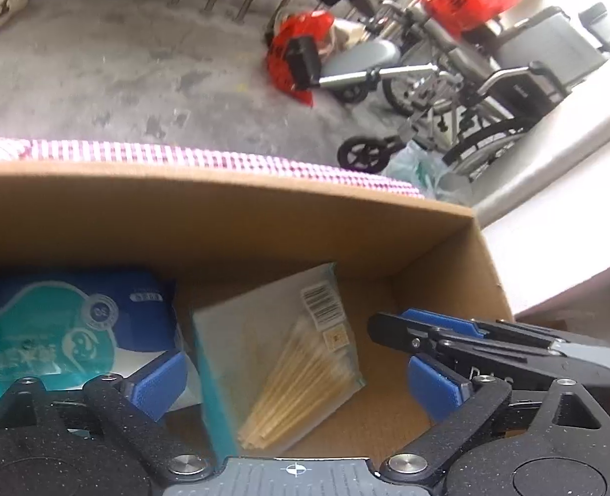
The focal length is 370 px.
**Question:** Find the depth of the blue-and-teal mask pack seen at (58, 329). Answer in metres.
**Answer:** roughly 0.154 m

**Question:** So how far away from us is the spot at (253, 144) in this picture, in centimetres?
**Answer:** roughly 101.3 cm

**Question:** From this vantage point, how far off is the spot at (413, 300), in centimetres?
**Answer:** roughly 31.7 cm

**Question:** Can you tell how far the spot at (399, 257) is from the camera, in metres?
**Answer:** roughly 0.305 m

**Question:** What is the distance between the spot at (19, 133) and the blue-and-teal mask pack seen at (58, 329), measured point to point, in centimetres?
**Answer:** roughly 81.3 cm

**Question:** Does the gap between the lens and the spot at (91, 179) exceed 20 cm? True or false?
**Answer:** false

